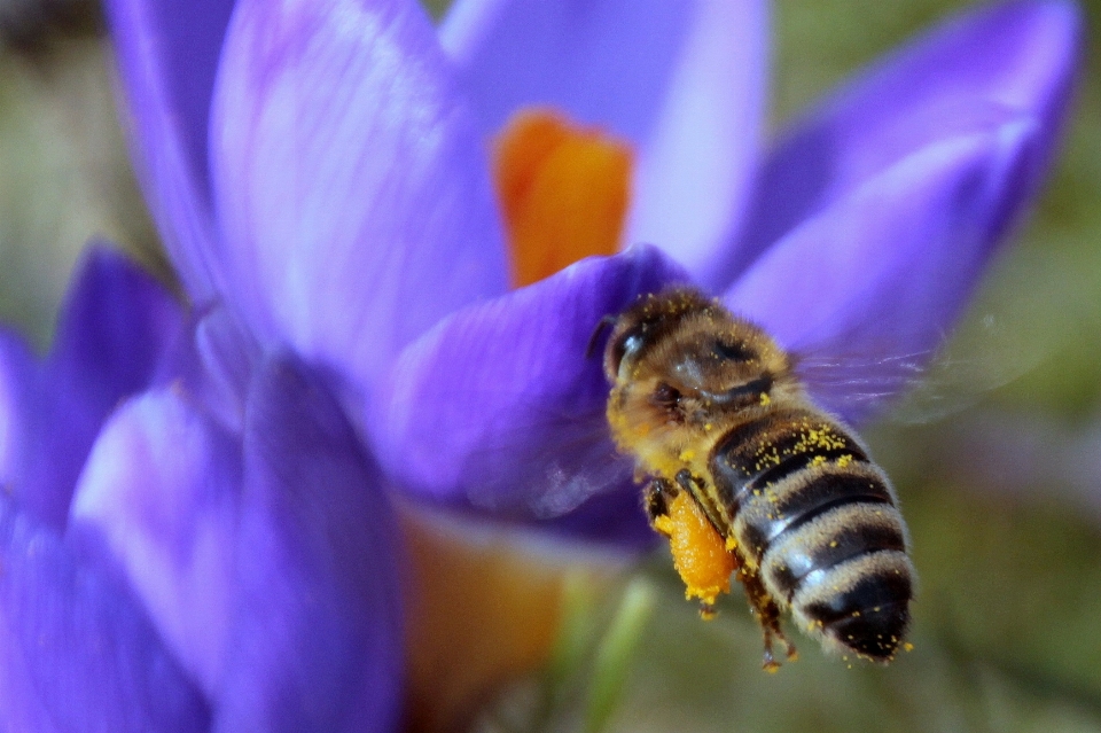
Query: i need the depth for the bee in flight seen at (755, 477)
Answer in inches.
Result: 2.1 inches
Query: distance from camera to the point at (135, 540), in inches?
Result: 2.0 inches
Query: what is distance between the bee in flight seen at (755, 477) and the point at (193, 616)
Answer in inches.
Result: 0.6 inches
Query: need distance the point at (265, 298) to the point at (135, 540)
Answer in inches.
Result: 0.4 inches
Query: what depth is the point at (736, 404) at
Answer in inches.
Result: 2.2 inches
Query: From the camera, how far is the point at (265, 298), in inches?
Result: 2.2 inches
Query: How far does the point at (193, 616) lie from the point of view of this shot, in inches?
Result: 2.0 inches
